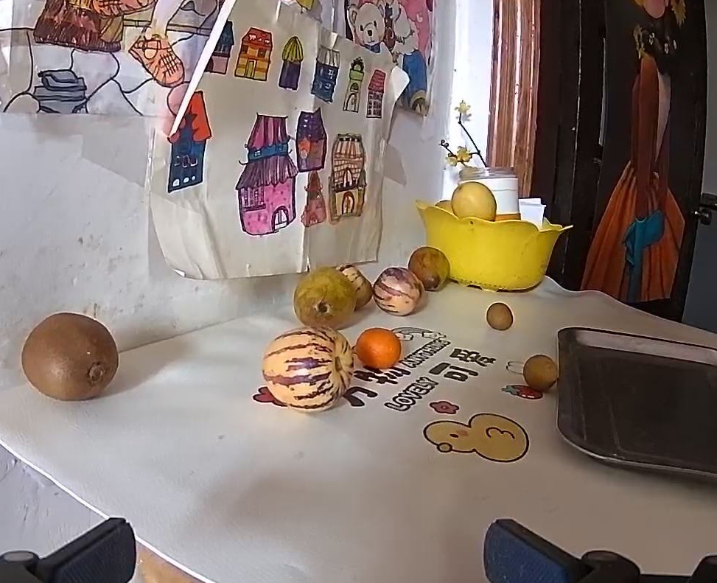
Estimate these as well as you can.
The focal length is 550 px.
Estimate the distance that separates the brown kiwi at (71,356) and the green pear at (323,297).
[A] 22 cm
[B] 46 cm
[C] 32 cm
A
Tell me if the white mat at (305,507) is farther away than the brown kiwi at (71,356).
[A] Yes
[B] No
B
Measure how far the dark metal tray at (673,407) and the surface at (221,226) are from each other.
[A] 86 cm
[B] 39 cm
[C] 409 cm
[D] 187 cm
B
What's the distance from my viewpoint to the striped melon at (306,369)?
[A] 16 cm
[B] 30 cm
B
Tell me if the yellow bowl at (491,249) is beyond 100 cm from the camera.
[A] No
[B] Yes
A
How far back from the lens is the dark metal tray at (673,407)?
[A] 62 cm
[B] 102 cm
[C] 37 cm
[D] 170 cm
C
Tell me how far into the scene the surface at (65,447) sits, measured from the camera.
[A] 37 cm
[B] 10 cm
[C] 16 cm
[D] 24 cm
D
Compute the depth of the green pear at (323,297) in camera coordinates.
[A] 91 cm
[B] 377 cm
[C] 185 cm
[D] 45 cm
D
